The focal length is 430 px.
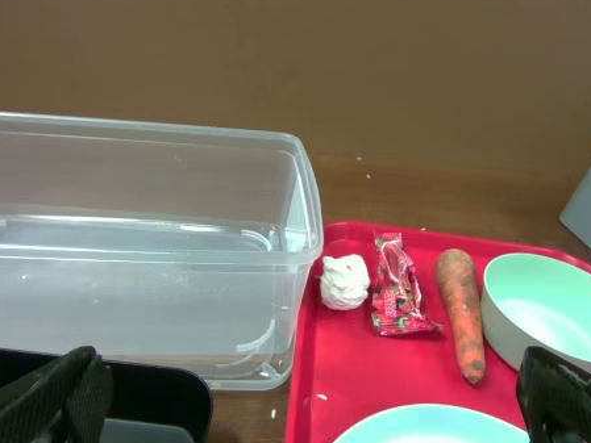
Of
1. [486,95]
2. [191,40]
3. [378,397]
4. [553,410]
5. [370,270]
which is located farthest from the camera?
[486,95]

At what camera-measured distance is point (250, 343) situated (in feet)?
0.99

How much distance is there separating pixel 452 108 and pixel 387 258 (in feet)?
1.03

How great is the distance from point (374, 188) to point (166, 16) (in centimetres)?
32.9

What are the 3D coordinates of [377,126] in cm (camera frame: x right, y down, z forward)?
(11.7, -13.5, 60.5)

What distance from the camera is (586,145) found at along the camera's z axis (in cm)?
63.9

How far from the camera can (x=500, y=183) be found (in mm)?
601

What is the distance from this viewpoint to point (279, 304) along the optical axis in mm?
265

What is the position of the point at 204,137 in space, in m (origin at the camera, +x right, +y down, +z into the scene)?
(-0.078, -0.073, 0.373)

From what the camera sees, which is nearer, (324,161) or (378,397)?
(378,397)

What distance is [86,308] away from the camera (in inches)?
12.82

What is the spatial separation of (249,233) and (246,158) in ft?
0.25

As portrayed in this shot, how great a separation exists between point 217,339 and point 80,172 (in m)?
0.20

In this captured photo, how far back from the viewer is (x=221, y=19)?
519mm

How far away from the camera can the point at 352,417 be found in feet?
0.89

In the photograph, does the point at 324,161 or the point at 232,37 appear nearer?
the point at 232,37

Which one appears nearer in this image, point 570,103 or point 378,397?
point 378,397

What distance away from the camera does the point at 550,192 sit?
23.35 inches

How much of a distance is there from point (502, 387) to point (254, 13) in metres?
0.47

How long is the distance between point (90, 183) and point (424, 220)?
351mm

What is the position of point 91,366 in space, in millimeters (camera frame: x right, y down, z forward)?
(-43, 30, 91)

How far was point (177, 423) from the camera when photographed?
25.4 cm

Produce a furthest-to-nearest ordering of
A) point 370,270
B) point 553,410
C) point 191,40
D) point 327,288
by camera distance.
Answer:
point 191,40, point 370,270, point 327,288, point 553,410
